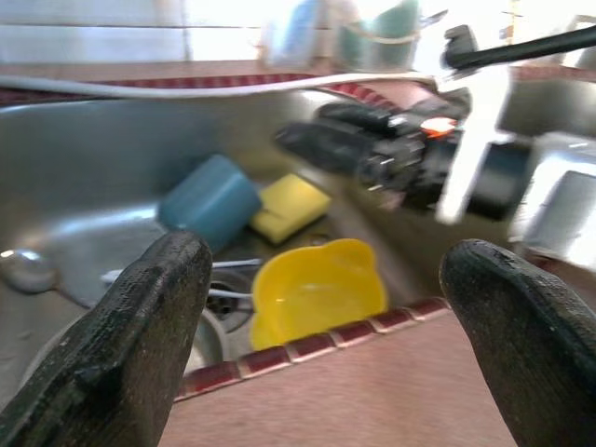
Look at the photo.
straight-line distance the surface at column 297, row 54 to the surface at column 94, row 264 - 32.1 centimetres.
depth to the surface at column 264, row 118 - 43.1 centimetres.
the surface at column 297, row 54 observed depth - 43.4 centimetres.
